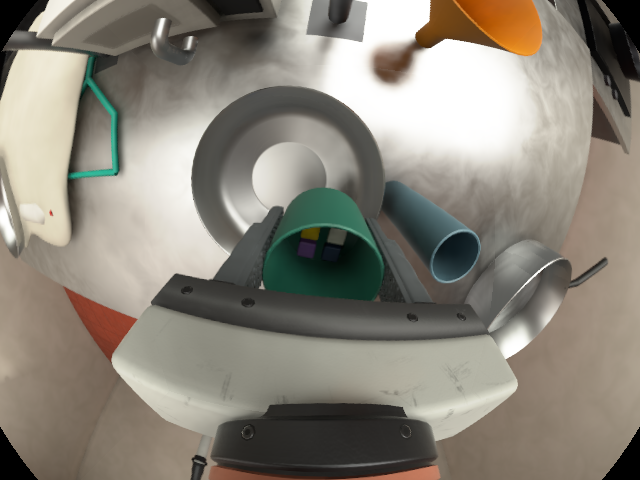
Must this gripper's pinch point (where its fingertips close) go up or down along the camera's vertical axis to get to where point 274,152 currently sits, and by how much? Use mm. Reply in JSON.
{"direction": "up", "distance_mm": 84}

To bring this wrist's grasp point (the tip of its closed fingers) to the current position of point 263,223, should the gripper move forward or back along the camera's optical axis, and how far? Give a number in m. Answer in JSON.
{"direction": "back", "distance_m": 0.049}

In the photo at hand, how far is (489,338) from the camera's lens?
0.203 feet

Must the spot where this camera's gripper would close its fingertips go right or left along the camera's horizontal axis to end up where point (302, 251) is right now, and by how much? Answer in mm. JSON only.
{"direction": "left", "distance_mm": 19}

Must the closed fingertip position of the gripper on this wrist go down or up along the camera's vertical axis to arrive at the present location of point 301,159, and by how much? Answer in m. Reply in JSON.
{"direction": "up", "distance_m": 0.076}

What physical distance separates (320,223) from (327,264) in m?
0.105

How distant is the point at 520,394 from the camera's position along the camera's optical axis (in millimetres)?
1354

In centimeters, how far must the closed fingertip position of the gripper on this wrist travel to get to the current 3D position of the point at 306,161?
8.4

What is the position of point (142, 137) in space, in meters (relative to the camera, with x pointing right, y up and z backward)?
(-0.248, 0.143, -0.219)

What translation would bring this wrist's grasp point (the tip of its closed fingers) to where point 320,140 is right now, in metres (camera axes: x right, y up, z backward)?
(-0.003, 0.094, -0.020)

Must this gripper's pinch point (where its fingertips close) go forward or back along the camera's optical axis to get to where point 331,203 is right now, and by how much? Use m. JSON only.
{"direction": "back", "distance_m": 0.056}

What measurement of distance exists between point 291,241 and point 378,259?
10.7 centimetres

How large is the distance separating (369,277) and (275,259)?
0.071 m

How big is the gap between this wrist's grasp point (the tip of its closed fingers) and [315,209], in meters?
0.069

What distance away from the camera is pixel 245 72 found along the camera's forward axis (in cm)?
19.7

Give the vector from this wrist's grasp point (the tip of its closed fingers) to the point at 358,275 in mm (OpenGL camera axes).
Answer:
(28, -44, 32)

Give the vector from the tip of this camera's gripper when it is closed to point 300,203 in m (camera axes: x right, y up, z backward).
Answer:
(-0.017, 0.012, 0.045)

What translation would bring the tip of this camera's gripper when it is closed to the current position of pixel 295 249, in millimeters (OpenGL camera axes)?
(-27, -25, -10)

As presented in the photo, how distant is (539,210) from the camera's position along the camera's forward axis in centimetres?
27.6

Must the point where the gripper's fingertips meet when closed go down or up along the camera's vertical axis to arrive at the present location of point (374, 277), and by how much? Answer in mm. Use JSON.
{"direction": "down", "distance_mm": 41}
